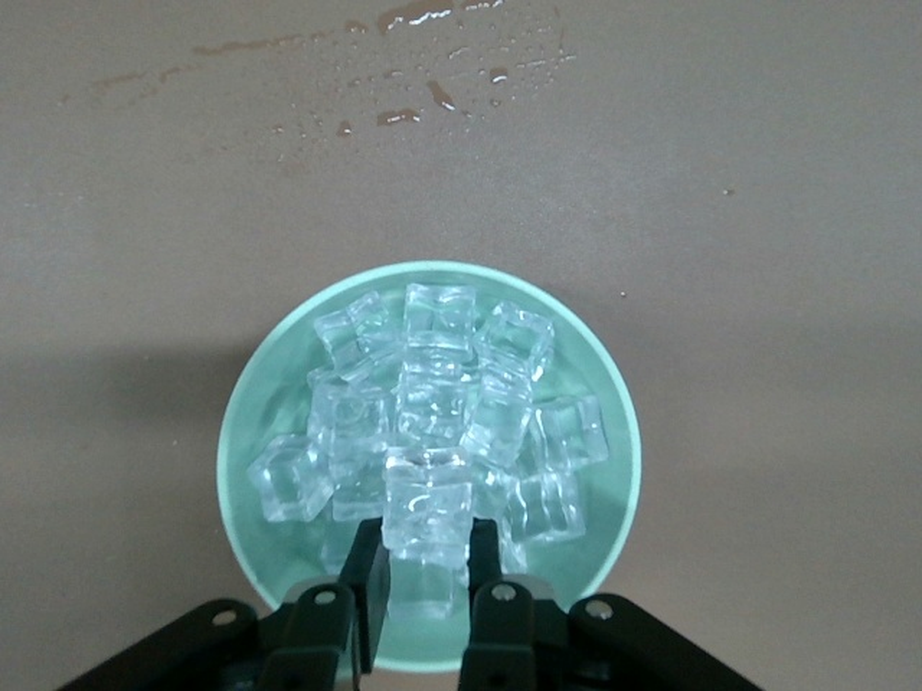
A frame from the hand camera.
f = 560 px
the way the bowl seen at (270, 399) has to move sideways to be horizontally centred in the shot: right.
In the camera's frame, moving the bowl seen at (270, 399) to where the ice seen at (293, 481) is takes 0.2 in right, 1.1 in down and 0.3 in forward.
